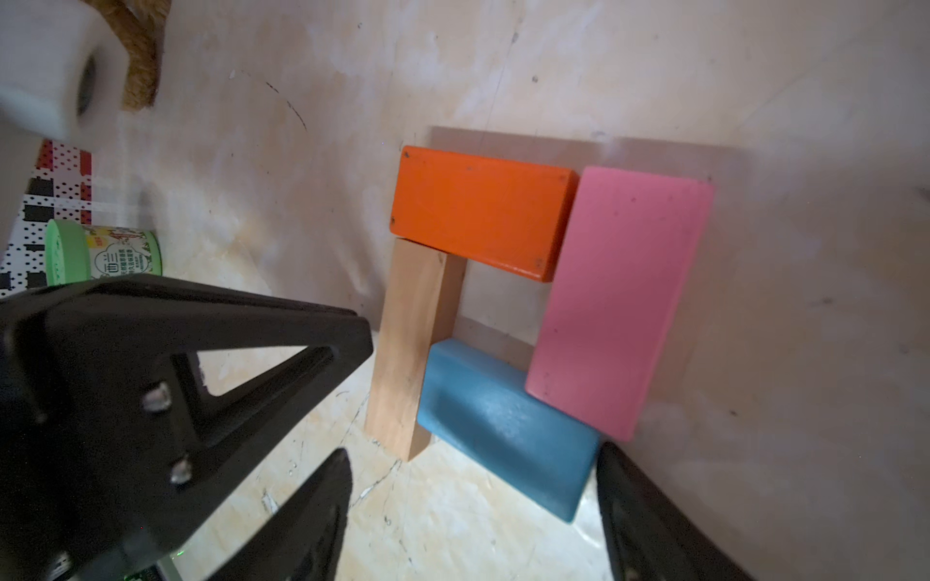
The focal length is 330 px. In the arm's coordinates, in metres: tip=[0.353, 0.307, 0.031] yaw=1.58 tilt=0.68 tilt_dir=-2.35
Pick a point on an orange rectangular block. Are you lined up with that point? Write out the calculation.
Orange rectangular block: at (486, 208)
Spot straight below the gripper: (483, 457)
Error right in the image ≈ 0.003 m
Error up in the image ≈ 0.072 m
Image right, in the arm's axes = (cos(yaw), sin(yaw)) = (cos(1.58), sin(1.58)) = (-0.009, 1.000)
Image up, in the arm's axes = (-sin(yaw), cos(yaw)) = (-1.000, -0.009)
Move = error right × image right + error up × image up = 0.003 × (-0.009, 1.000) + 0.072 × (-1.000, -0.009) = (-0.072, 0.002) m
New position = tip + move = (0.353, 0.307) + (-0.072, 0.002) = (0.281, 0.309) m
Distance to move = √((-0.072)² + 0.002²) = 0.072 m
Lined up (within 0.02 m)? 0.072 ≥ 0.02, so no
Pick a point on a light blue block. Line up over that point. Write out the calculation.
Light blue block: at (515, 434)
Spot straight below the gripper: (483, 457)
Error right in the image ≈ 0.010 m
Error up in the image ≈ 0.009 m
Image right, in the arm's axes = (cos(yaw), sin(yaw)) = (cos(1.58), sin(1.58)) = (-0.009, 1.000)
Image up, in the arm's axes = (-sin(yaw), cos(yaw)) = (-1.000, -0.009)
Move = error right × image right + error up × image up = 0.010 × (-0.009, 1.000) + 0.009 × (-1.000, -0.009) = (-0.009, 0.010) m
New position = tip + move = (0.353, 0.307) + (-0.009, 0.010) = (0.344, 0.317) m
Distance to move = √((-0.009)² + 0.010²) = 0.013 m
Already lined up (within 0.02 m)? 0.013 < 0.02, so yes
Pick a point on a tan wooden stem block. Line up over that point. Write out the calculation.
Tan wooden stem block: at (427, 273)
Spot straight below the gripper: (483, 457)
Error right in the image ≈ -0.022 m
Error up in the image ≈ 0.054 m
Image right, in the arm's axes = (cos(yaw), sin(yaw)) = (cos(1.58), sin(1.58)) = (-0.009, 1.000)
Image up, in the arm's axes = (-sin(yaw), cos(yaw)) = (-1.000, -0.009)
Move = error right × image right + error up × image up = -0.022 × (-0.009, 1.000) + 0.054 × (-1.000, -0.009) = (-0.054, -0.022) m
New position = tip + move = (0.353, 0.307) + (-0.054, -0.022) = (0.299, 0.285) m
Distance to move = √((-0.054)² + (-0.022)²) = 0.058 m
Already lined up (within 0.02 m)? 0.058 ≥ 0.02, so no
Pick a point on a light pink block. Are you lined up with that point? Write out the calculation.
Light pink block: at (637, 219)
Spot straight below the gripper: (483, 457)
Error right in the image ≈ 0.043 m
Error up in the image ≈ 0.066 m
Image right, in the arm's axes = (cos(yaw), sin(yaw)) = (cos(1.58), sin(1.58)) = (-0.009, 1.000)
Image up, in the arm's axes = (-sin(yaw), cos(yaw)) = (-1.000, -0.009)
Move = error right × image right + error up × image up = 0.043 × (-0.009, 1.000) + 0.066 × (-1.000, -0.009) = (-0.066, 0.042) m
New position = tip + move = (0.353, 0.307) + (-0.066, 0.042) = (0.287, 0.349) m
Distance to move = √((-0.066)² + 0.042²) = 0.078 m
Lined up (within 0.02 m)? 0.078 ≥ 0.02, so no
